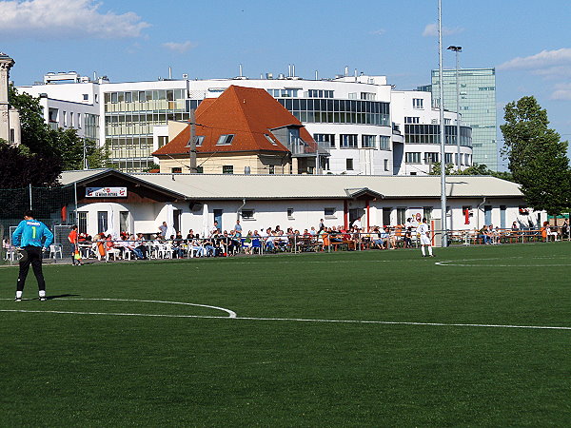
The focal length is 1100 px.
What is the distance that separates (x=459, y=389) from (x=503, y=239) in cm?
5847

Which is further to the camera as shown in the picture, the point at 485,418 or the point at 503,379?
the point at 503,379

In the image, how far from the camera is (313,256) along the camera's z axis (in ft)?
167

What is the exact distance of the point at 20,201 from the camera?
48.5 m

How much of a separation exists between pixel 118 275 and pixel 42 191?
50.9 feet

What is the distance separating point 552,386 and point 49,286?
66.2ft

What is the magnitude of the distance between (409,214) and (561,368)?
2478 inches

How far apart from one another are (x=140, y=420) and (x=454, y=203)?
67.9 m

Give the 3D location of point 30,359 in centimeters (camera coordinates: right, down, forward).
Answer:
(-309, 177, 1340)

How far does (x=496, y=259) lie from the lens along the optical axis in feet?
137

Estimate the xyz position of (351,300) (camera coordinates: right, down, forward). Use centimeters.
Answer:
(130, 169, 2166)

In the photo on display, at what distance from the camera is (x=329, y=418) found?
929 centimetres

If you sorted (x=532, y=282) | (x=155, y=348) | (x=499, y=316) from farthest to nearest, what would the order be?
(x=532, y=282)
(x=499, y=316)
(x=155, y=348)

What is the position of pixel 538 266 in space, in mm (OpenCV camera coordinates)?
(7847, 1640, 34312)

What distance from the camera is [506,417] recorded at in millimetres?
9219

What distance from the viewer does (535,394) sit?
10.2 m

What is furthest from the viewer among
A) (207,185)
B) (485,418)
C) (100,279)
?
(207,185)

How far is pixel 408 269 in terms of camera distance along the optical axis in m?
34.2

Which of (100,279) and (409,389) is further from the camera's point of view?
(100,279)

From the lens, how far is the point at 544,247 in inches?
2169

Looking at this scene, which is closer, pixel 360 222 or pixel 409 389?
pixel 409 389

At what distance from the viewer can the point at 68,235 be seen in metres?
48.9

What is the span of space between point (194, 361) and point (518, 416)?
185 inches
